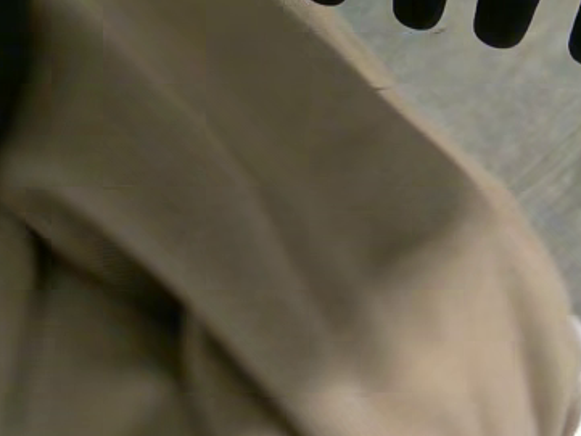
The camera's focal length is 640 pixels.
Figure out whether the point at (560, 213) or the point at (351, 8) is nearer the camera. the point at (560, 213)
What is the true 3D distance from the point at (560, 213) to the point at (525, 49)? 18.2 centimetres
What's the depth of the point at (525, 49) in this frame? 68.9 centimetres
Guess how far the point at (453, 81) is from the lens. 73.0 centimetres
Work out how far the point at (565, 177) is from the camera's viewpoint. 65.5 centimetres
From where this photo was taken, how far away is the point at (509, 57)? 69.7 centimetres
